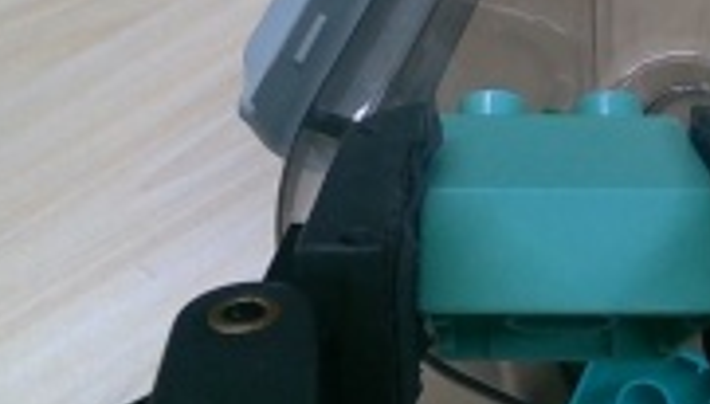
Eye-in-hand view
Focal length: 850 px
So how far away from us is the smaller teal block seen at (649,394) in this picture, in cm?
19.6 cm
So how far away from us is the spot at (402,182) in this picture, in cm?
8.8 cm
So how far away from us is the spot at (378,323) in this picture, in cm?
7.7 cm
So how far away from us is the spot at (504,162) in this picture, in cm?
10.1 cm
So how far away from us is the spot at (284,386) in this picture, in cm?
6.5 cm
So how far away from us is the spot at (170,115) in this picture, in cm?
28.6 cm
